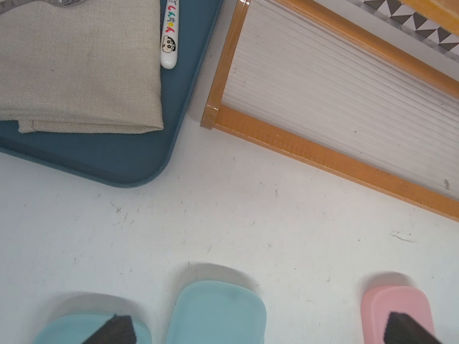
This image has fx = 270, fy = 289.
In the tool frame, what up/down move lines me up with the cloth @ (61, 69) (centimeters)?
The gripper should go 5.8 cm up.
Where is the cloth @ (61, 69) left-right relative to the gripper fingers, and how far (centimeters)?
Close to 15.6 cm to the left.
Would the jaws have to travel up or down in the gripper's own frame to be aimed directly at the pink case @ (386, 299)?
Move the gripper down.
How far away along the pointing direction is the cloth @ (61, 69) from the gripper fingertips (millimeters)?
173 mm along the approach axis.
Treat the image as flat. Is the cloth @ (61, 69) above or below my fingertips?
In the image, the cloth @ (61, 69) is above the fingertips.
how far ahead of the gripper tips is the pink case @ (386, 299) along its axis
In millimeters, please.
The pink case @ (386, 299): 133 mm.
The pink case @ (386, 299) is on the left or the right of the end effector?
My answer: right.
